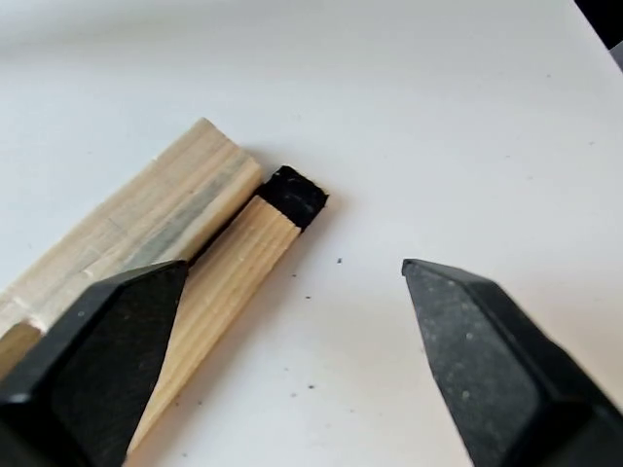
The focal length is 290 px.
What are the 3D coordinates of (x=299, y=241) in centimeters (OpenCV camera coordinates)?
(-0.4, -0.4, 14.0)

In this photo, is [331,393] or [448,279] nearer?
[448,279]

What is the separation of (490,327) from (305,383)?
78mm

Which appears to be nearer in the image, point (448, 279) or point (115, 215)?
point (448, 279)

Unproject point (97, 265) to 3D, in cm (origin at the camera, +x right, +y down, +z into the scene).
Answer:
(-7.6, 0.5, 10.7)

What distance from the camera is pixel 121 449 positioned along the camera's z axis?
0.217 ft

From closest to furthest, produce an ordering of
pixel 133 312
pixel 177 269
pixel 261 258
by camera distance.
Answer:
pixel 133 312, pixel 177 269, pixel 261 258

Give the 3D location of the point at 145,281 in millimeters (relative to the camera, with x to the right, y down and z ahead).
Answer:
(-41, 8, 75)

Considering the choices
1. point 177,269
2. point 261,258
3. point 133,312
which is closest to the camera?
point 133,312

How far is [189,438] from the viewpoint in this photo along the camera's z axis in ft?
0.348

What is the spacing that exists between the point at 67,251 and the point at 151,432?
0.237ft

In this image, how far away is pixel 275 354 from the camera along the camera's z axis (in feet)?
0.394

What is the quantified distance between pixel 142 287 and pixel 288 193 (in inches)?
3.06

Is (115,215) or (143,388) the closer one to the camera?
(143,388)

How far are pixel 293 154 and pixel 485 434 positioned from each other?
13.8cm

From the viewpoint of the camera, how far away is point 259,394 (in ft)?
0.373

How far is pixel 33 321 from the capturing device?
9.8 cm

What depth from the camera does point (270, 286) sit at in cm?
13.1

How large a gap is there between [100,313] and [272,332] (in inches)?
2.85

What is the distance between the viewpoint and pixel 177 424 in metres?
0.107

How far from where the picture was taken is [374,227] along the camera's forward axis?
0.480 feet

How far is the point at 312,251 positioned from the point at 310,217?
17 millimetres

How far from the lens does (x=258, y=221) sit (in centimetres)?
12.9
